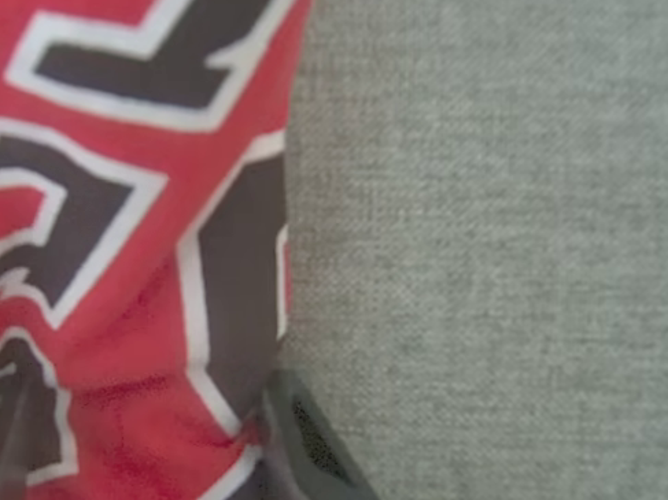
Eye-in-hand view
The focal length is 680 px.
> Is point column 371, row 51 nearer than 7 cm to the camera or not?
nope
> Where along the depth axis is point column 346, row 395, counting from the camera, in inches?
4.0 in
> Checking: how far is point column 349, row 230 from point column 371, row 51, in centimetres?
2.6 cm
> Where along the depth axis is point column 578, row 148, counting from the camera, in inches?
4.3 in
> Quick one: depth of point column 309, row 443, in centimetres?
9.2 cm
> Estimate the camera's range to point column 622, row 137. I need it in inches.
4.4 in
